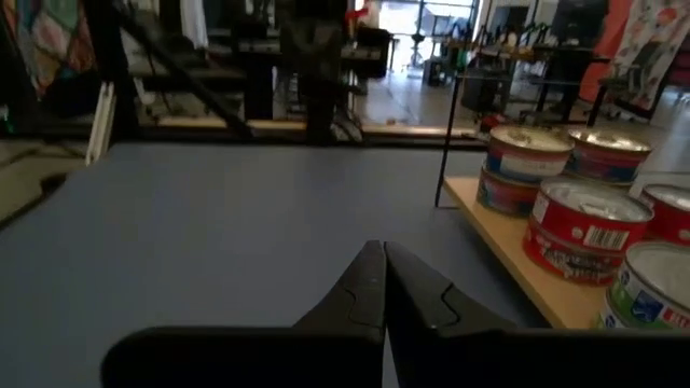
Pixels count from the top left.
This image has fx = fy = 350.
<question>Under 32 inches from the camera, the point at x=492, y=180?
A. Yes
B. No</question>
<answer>A</answer>
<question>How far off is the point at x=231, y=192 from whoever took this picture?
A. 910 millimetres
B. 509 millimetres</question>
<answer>B</answer>
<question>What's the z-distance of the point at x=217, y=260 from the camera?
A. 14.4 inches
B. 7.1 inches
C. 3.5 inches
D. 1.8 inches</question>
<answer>A</answer>
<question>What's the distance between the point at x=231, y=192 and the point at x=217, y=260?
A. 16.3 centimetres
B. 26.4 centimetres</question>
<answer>A</answer>
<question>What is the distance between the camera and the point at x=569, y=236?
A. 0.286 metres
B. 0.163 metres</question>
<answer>A</answer>
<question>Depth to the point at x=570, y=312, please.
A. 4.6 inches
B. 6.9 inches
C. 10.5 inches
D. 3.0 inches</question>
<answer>C</answer>
